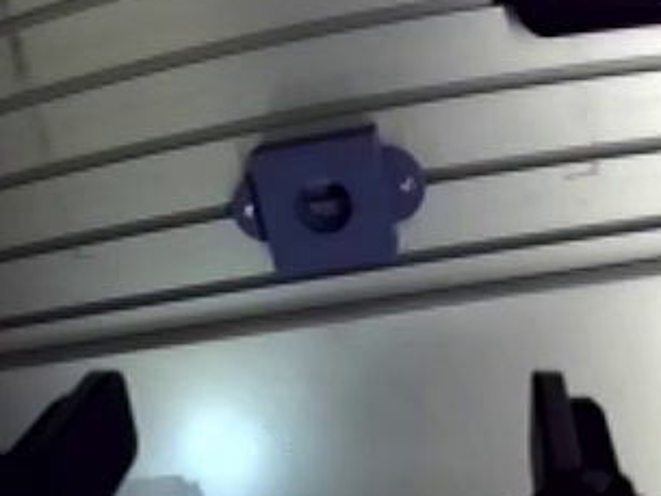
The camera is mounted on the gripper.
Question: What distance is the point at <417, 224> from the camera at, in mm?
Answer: 508 mm.

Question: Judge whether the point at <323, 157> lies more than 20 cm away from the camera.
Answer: Yep.

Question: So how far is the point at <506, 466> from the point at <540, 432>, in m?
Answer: 0.438 m.

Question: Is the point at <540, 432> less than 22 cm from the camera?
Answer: Yep.

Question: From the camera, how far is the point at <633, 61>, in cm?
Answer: 45.8 cm.

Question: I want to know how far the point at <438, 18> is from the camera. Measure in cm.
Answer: 46.1 cm.

